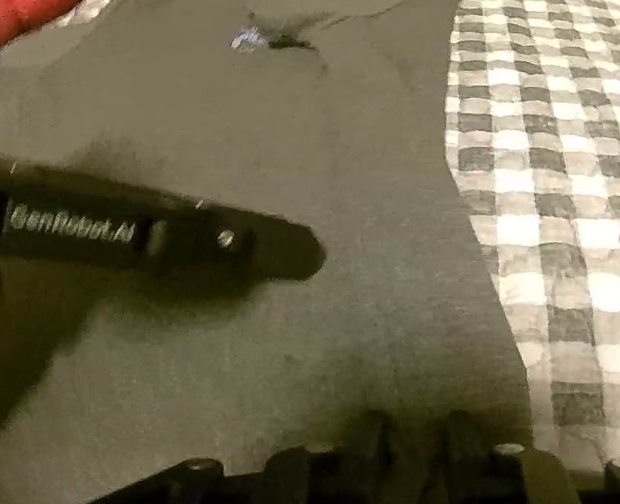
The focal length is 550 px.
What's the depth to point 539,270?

It's roughly 7.3 inches from the lens.

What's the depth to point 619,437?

It's roughly 5.4 inches from the lens.

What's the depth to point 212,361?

It's roughly 7.3 inches from the lens.

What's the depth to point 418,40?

It's roughly 12.3 inches from the lens.

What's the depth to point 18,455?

It's roughly 6.9 inches from the lens.

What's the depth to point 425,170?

It's roughly 9.0 inches from the lens.

